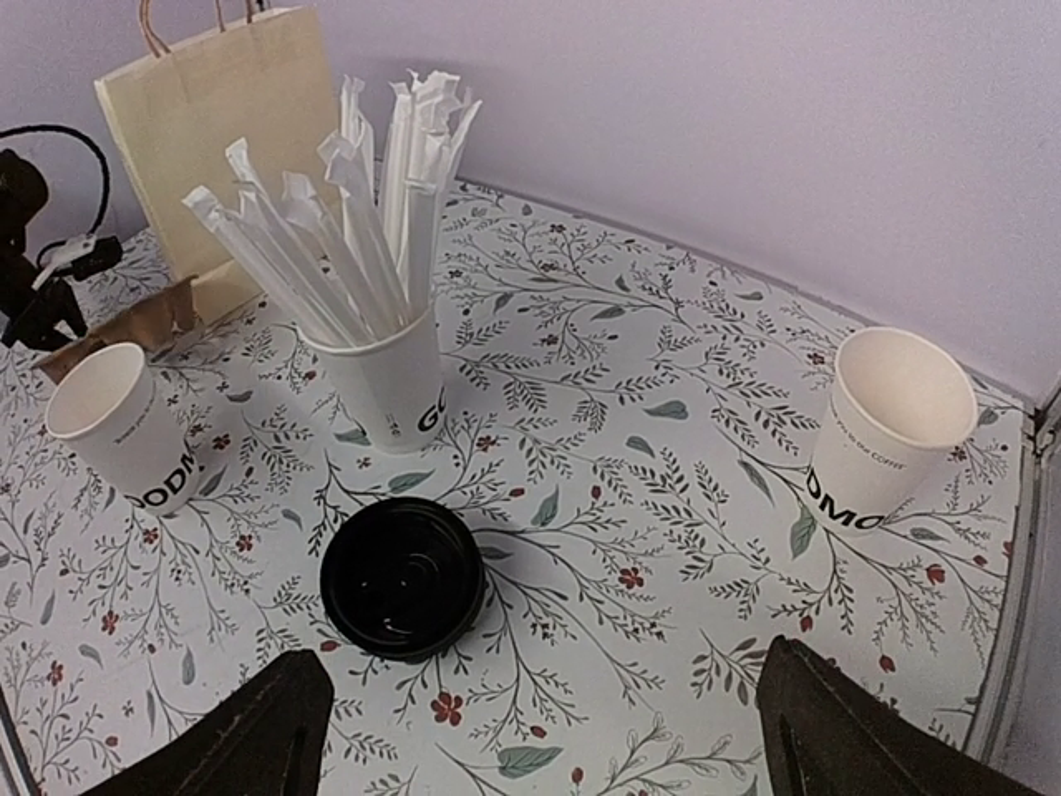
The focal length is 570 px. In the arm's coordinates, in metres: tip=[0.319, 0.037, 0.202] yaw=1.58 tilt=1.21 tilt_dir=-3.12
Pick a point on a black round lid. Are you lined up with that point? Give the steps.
Black round lid: at (403, 579)
Where the gripper would land if it went straight down: (558, 778)
Offset right in the picture ≈ -0.081 m
Offset up in the picture ≈ 0.107 m
Picture right, in the arm's axes = (cos(yaw), sin(yaw)) = (cos(1.58), sin(1.58)) = (-0.009, 1.000)
Picture up, in the arm's axes = (-sin(yaw), cos(yaw)) = (-1.000, -0.009)
Move = offset right × picture right + offset up × picture up = -0.081 × (-0.009, 1.000) + 0.107 × (-1.000, -0.009) = (-0.106, -0.082) m
New position = tip + move = (0.319, 0.037) + (-0.106, -0.082) = (0.213, -0.045) m
Distance to move = √((-0.106)² + (-0.082)²) = 0.134 m
Lined up (within 0.02 m)? 0.134 ≥ 0.02, so no
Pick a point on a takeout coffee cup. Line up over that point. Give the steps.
Takeout coffee cup: at (901, 410)
Where the gripper would land if it went straight down: (558, 778)
Offset right in the picture ≈ 0.217 m
Offset up in the picture ≈ 0.166 m
Picture right, in the arm's axes = (cos(yaw), sin(yaw)) = (cos(1.58), sin(1.58)) = (-0.009, 1.000)
Picture up, in the arm's axes = (-sin(yaw), cos(yaw)) = (-1.000, -0.009)
Move = offset right × picture right + offset up × picture up = 0.217 × (-0.009, 1.000) + 0.166 × (-1.000, -0.009) = (-0.168, 0.216) m
New position = tip + move = (0.319, 0.037) + (-0.168, 0.216) = (0.151, 0.253) m
Distance to move = √((-0.168)² + 0.216²) = 0.274 m
Lined up already (within 0.02 m)? 0.274 ≥ 0.02, so no
